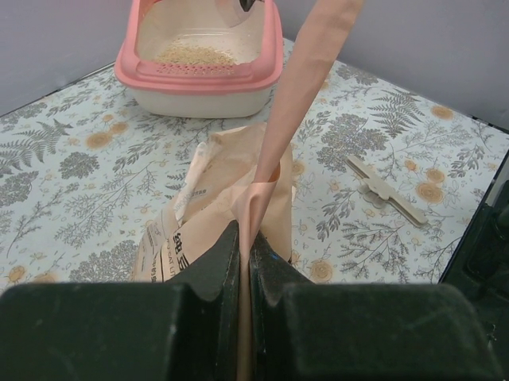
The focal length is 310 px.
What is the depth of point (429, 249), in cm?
40.4
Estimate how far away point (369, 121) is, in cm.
56.3
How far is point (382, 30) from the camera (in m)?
0.638
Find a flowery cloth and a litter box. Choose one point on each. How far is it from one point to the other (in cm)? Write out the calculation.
Flowery cloth: at (92, 166), depth ≈ 48.2 cm
Litter box: at (193, 89), depth ≈ 47.1 cm
Gap across the image ≈ 19.7 cm
Depth gap = 48.2 - 47.1 = 1.1 cm
Total distance = sqrt(gap across the image^2 + depth gap^2) = sqrt(19.7^2 + 1.1^2) = 19.7 cm
